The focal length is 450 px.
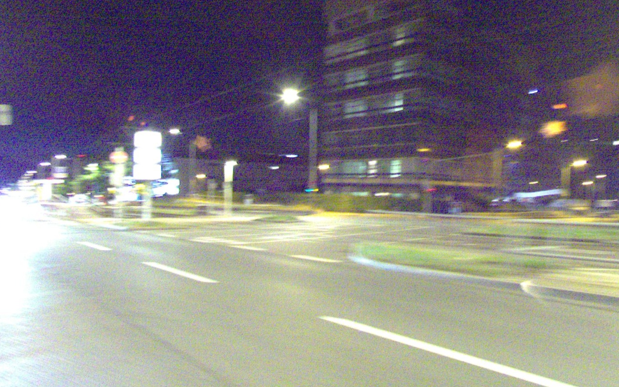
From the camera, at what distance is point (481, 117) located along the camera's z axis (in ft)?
199

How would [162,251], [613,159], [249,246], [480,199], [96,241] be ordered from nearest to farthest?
1. [162,251]
2. [249,246]
3. [96,241]
4. [613,159]
5. [480,199]

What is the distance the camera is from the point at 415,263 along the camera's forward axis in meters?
8.25

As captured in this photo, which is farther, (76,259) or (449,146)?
(449,146)

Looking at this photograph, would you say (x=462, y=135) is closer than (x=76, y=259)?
No

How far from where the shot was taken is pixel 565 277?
7.06 meters

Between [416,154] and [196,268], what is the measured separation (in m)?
44.5

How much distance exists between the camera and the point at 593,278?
6953mm

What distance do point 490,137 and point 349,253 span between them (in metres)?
57.2

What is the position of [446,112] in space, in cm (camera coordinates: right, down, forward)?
(1630, -929, 5320)

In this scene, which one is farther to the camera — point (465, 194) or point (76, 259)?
point (465, 194)

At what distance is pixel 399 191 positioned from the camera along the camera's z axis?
52837mm

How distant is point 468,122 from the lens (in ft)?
191

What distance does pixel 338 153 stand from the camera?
60181 millimetres

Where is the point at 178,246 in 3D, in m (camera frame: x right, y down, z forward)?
(-3.84, 1.52, 13.25)

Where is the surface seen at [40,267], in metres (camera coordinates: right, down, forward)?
(-5.59, 1.49, 9.46)

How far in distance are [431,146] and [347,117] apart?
1174 cm

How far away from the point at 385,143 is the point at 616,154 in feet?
76.3

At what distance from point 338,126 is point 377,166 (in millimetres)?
7909

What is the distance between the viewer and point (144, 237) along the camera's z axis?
673 inches

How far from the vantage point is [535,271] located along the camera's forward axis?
24.5 feet

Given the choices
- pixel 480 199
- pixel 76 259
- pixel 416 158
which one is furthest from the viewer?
pixel 480 199

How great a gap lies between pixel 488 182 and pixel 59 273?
61.3m
